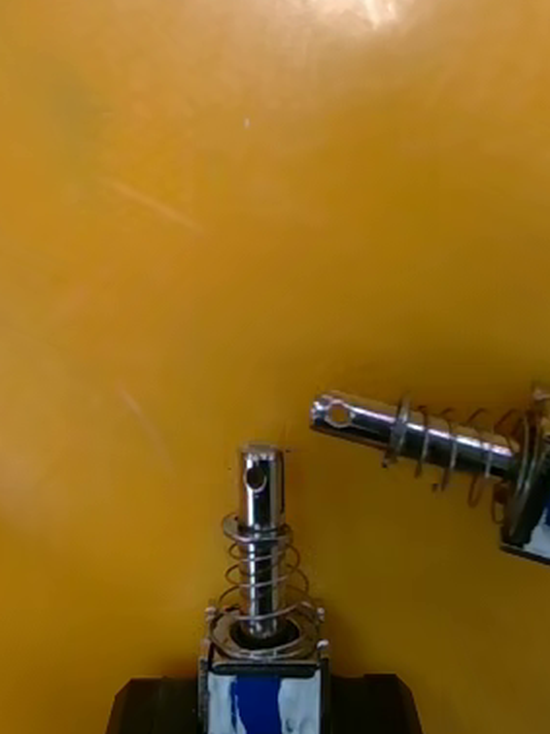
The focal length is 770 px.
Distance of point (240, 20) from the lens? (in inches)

3.3

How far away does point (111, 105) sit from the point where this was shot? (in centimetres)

8.7

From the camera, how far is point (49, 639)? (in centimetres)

10.6

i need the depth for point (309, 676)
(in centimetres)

9.2

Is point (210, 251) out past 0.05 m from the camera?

Yes

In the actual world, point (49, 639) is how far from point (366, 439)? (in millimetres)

54

